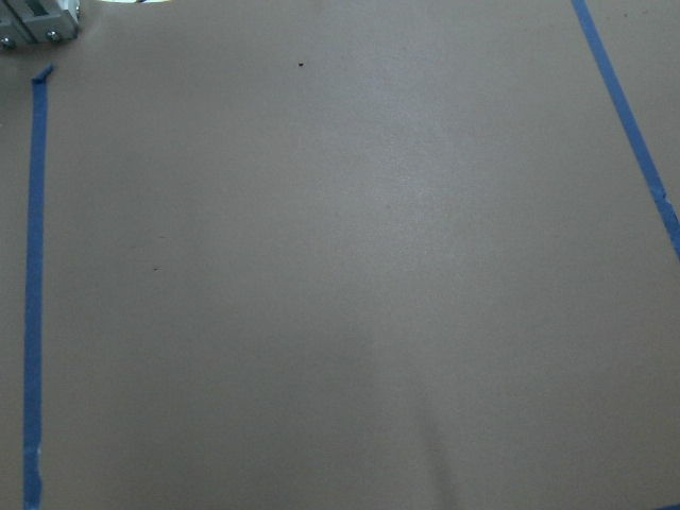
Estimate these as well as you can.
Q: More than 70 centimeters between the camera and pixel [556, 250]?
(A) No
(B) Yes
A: (A)
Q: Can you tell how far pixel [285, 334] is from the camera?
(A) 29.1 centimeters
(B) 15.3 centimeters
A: (A)
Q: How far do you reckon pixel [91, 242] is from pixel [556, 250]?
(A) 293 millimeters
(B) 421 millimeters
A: (A)
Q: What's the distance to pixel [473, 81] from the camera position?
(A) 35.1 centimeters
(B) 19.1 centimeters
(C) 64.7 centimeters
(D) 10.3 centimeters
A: (A)
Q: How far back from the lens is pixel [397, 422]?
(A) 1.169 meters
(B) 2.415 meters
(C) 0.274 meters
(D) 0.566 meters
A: (C)
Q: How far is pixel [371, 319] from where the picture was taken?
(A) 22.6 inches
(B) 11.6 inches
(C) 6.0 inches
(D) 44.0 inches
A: (B)
